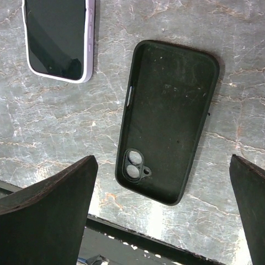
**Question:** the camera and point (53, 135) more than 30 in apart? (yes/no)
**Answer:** No.

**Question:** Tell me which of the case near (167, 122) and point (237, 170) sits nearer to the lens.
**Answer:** Point (237, 170) is nearer the lens.

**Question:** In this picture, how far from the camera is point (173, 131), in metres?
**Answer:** Depth: 0.221 m.

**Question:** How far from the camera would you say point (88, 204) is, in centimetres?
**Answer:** It's roughly 13.8 cm from the lens.

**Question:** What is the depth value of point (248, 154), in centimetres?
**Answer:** Point (248, 154) sits about 19.7 cm away.

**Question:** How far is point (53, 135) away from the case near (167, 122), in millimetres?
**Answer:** It's about 150 mm.

